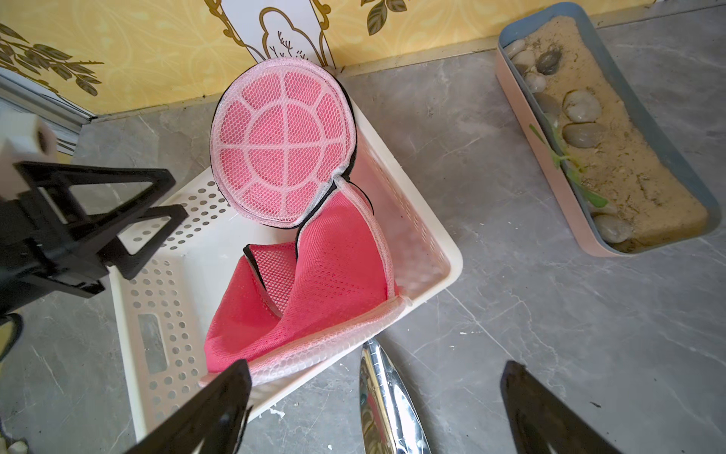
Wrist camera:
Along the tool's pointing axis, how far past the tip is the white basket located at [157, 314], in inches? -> 7in
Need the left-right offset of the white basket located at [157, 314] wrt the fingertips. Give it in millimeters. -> Left 268mm
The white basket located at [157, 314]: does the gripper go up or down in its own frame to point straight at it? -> Down
